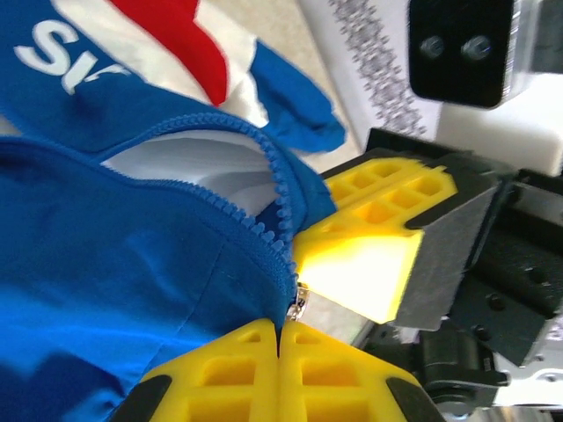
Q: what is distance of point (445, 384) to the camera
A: About 34.1 centimeters.
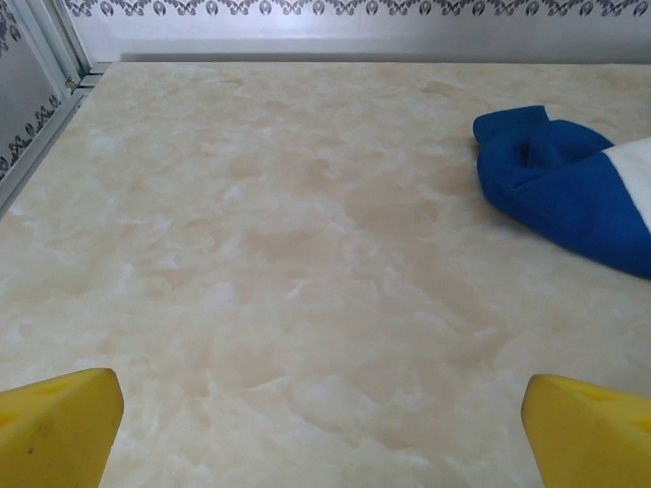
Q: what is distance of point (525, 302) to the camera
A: About 25.2 centimeters.
